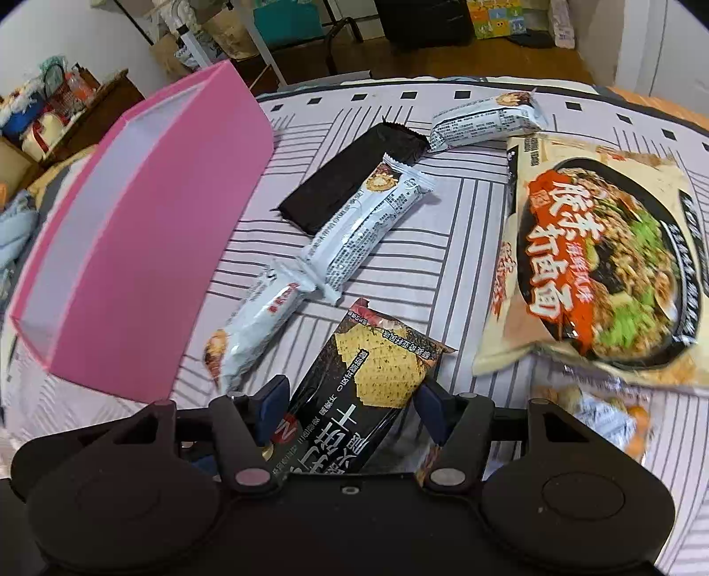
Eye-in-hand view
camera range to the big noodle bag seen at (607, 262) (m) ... 0.122
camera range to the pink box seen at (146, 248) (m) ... 0.195
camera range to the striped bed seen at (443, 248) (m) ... 0.199
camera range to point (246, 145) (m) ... 0.266
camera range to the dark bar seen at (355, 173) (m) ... 0.231
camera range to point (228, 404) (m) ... 0.097
